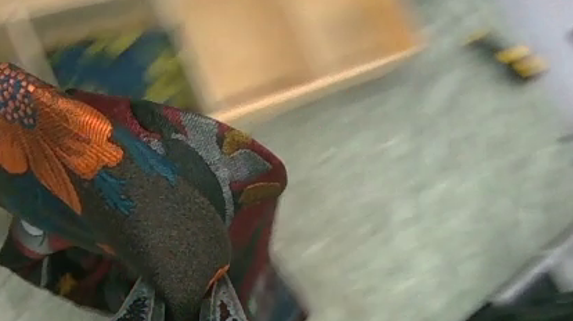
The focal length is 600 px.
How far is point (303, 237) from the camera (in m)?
0.497
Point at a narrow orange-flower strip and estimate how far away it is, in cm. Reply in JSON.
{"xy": [44, 133], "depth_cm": 12.5}
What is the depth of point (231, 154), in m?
0.135
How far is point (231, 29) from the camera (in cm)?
51.0
